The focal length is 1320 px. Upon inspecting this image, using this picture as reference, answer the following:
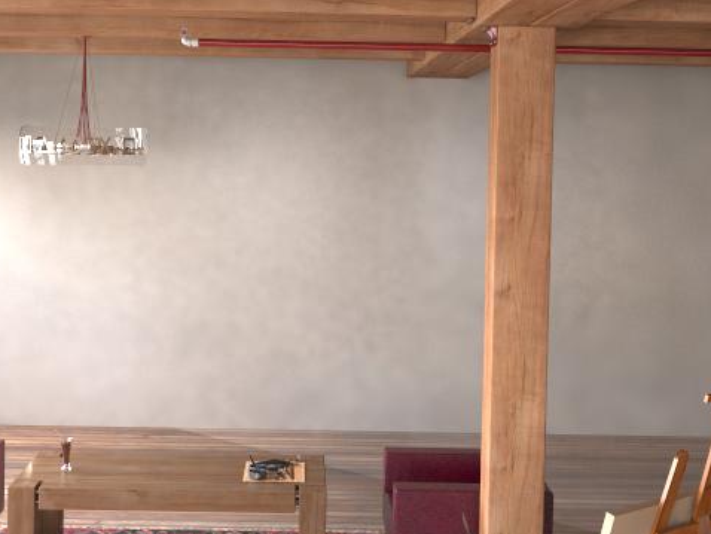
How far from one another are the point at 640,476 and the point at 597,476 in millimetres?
336

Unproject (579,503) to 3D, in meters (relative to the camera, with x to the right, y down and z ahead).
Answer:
(1.56, 1.65, 9.37)

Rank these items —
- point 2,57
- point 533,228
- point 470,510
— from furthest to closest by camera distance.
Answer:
1. point 2,57
2. point 470,510
3. point 533,228

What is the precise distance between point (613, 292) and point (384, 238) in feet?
6.74

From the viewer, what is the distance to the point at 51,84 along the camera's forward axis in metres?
11.2

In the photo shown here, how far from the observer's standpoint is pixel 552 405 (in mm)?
11641

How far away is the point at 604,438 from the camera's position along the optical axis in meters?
11.6

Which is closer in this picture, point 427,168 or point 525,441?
point 525,441

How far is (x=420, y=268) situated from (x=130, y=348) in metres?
2.62

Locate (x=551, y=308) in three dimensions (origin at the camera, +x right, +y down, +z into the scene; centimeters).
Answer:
(170, 36, 1157)

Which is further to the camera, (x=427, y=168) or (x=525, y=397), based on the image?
(x=427, y=168)

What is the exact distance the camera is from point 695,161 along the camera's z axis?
37.7 feet

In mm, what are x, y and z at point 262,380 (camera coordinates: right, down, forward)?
(-812, 980, 11524)

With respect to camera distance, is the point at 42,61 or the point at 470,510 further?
the point at 42,61

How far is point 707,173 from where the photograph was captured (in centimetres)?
1152

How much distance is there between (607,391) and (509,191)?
5.29 meters

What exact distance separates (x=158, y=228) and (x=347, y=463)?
8.78ft

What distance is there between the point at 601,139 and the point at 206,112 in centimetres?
344

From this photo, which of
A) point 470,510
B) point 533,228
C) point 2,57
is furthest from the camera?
point 2,57

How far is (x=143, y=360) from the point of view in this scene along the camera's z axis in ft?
37.6

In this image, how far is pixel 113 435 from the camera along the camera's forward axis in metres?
11.2

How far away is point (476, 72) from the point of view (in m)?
10.4

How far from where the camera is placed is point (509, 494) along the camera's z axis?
22.6ft
